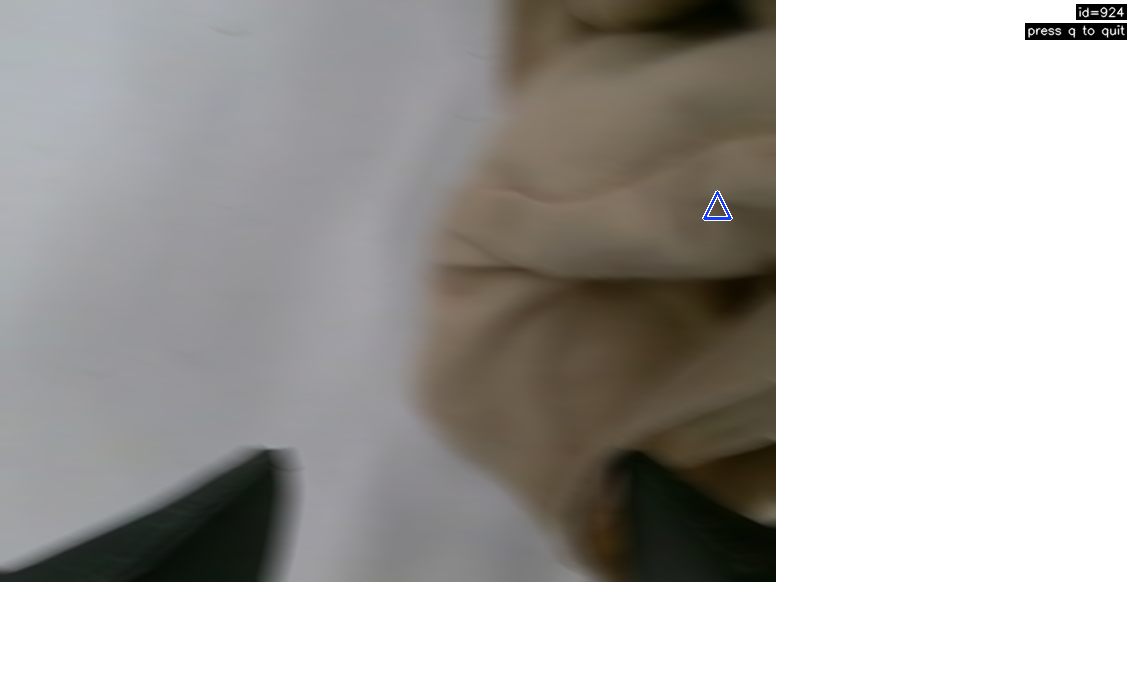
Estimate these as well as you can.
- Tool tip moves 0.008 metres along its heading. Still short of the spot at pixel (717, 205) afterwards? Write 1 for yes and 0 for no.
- 1
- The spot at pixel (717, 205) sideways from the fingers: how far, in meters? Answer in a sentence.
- The left-right offset of the spot at pixel (717, 205) with respect to the end effector is 0.046 metres right.
